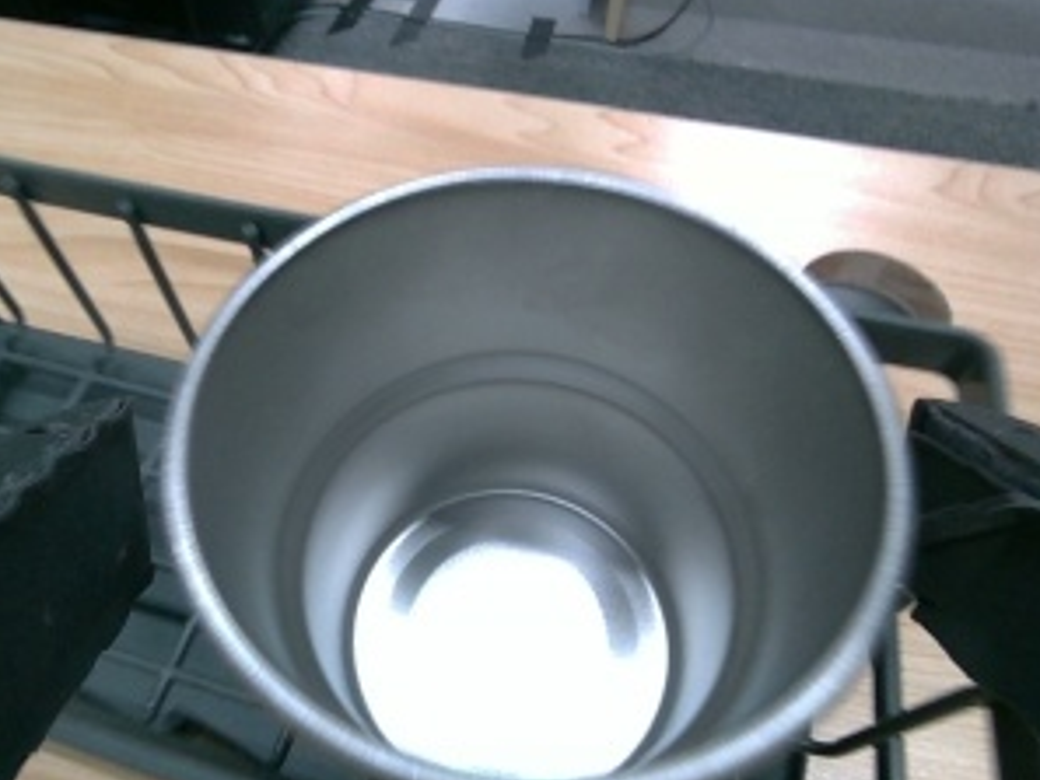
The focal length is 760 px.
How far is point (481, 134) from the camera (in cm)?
31.2
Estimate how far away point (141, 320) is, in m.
0.264
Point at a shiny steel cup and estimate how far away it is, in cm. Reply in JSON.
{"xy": [537, 484], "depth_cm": 12.5}
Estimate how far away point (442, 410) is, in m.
0.120
